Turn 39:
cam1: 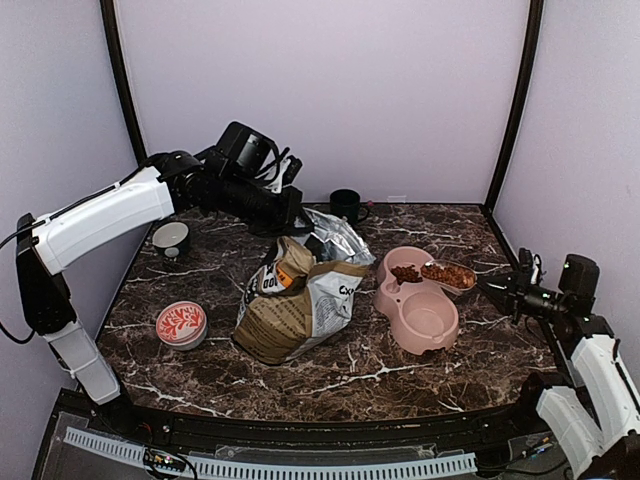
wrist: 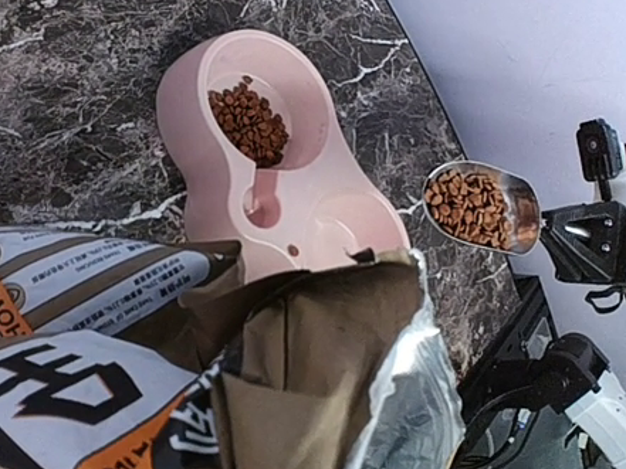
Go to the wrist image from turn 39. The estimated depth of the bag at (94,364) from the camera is 10.9 cm.
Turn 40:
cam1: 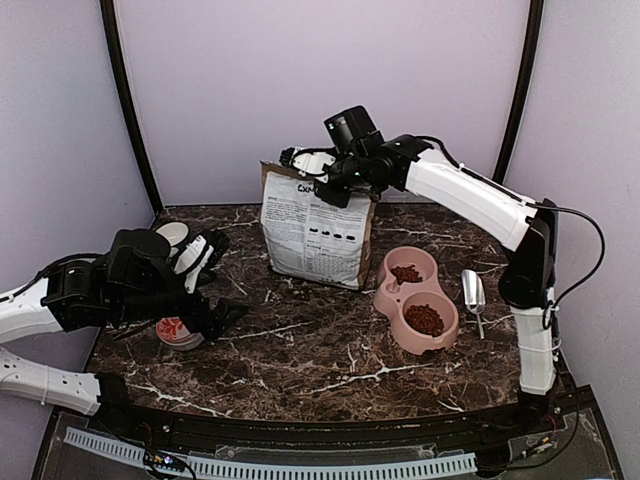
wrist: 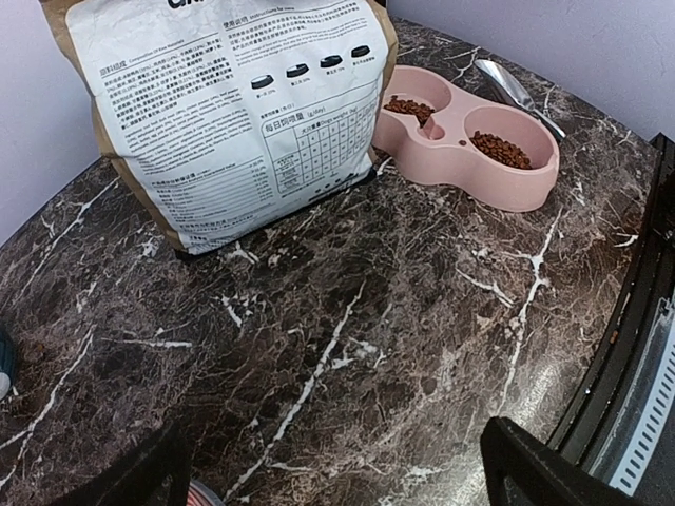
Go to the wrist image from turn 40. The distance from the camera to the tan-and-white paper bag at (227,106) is 25.1 cm.
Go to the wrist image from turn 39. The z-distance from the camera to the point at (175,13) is 40.6 cm.
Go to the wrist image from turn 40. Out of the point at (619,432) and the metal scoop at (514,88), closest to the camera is the point at (619,432).
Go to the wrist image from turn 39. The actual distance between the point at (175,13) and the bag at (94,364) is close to 38.7 cm.
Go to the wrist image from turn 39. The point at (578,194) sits 63.0 cm from the camera.
